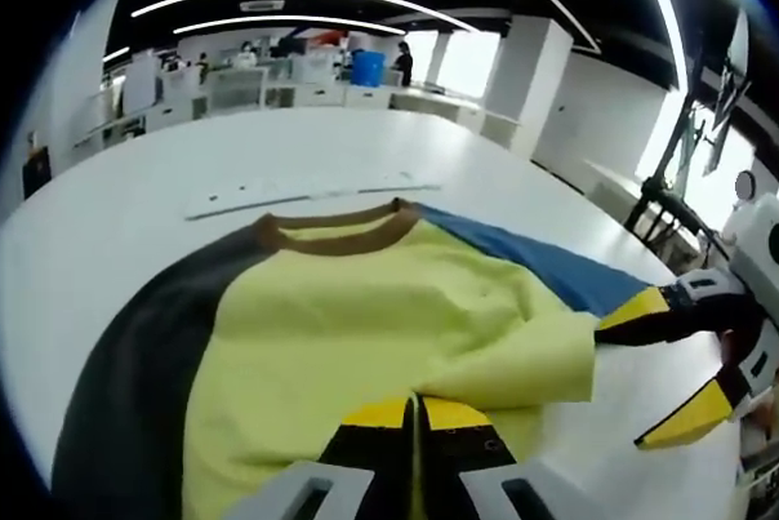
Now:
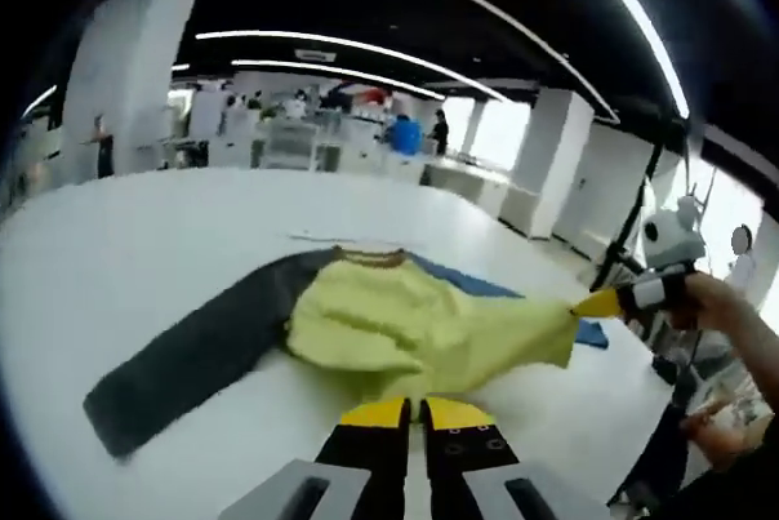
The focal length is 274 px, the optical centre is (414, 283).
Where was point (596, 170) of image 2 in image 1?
[575, 98]
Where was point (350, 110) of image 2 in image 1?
[303, 53]
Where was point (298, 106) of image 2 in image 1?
[247, 58]
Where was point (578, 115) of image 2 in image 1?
[556, 44]
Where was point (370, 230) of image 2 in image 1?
[334, 169]
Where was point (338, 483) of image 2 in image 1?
on the gripper
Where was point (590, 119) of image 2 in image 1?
[568, 48]
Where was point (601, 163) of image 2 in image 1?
[580, 91]
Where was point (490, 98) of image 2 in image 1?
[456, 29]
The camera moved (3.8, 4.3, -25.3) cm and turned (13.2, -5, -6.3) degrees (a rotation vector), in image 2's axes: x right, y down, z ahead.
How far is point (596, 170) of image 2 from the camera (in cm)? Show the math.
In image 1: (575, 98)
Lens distortion: too large to triangulate
Depth ≈ 366.5 cm
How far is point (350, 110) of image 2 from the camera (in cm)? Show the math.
In image 1: (303, 53)
Lens distortion: too large to triangulate
Depth ≈ 480.4 cm
